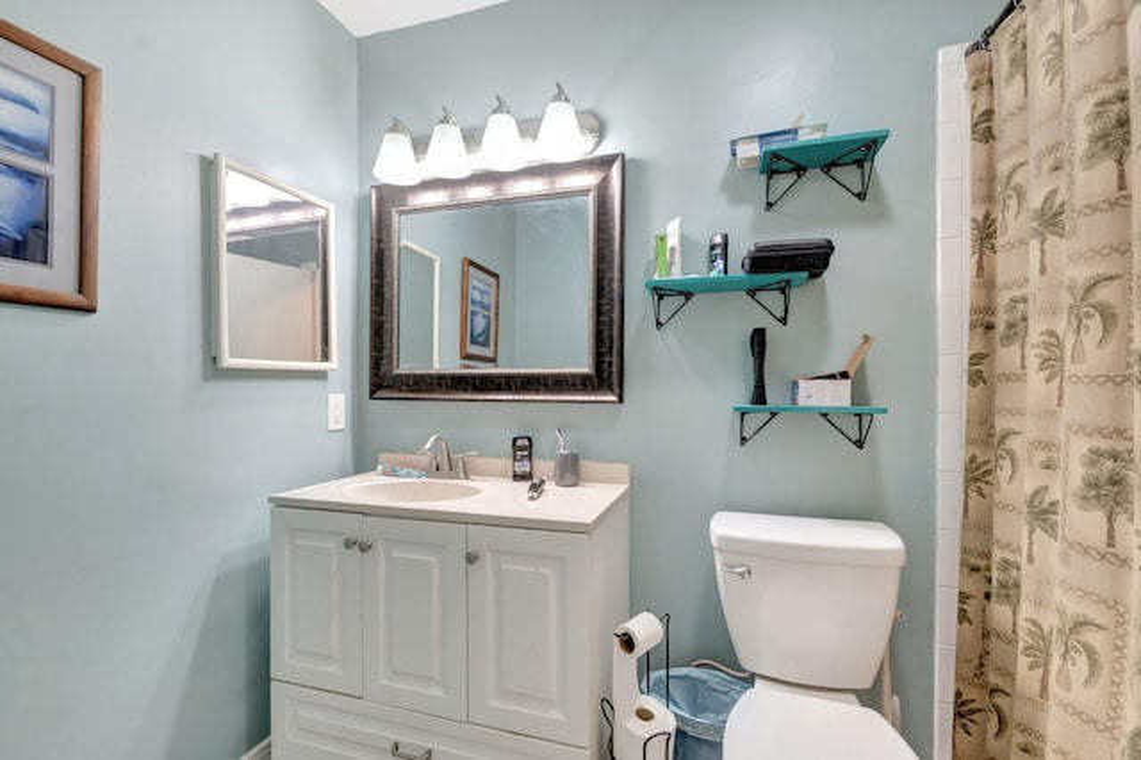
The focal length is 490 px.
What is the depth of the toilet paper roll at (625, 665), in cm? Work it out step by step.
Edges: (653, 613), (616, 717)
True size ≈ 24.8 cm
Size in the image = sqrt((653 - 616)^2 + (717 - 613)^2) = 110 px
Depth = focal length * true size / size in the image = 490 * 24.8 / 110 = 110.5 cm
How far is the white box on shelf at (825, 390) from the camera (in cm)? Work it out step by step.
Edges: (791, 392), (852, 392)
True size ≈ 16.2 cm
Size in the image = 852 - 791 = 61 px
Depth = focal length * true size / size in the image = 490 * 16.2 / 61 = 130.1 cm
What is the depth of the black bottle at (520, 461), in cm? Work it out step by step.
Edges: (522, 435), (522, 481)
True size ≈ 15.0 cm
Size in the image = 481 - 435 = 46 px
Depth = focal length * true size / size in the image = 490 * 15.0 / 46 = 159.8 cm
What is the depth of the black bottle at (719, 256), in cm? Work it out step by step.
Edges: (718, 232), (717, 275)
True size ≈ 12.3 cm
Size in the image = sqrt((718 - 717)^2 + (275 - 232)^2) = 43 px
Depth = focal length * true size / size in the image = 490 * 12.3 / 43 = 140.2 cm
